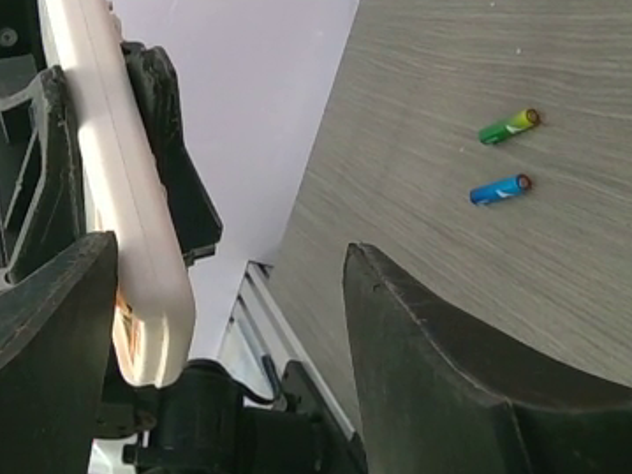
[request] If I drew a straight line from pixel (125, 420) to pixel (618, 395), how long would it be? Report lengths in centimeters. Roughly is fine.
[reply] 33 cm
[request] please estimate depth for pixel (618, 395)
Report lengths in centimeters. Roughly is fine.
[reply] 7 cm
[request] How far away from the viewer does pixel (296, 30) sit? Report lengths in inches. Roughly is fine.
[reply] 29 in
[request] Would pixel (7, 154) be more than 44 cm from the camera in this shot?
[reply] No
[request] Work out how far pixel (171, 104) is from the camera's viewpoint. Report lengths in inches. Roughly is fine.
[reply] 7 in
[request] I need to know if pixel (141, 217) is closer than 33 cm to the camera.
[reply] Yes
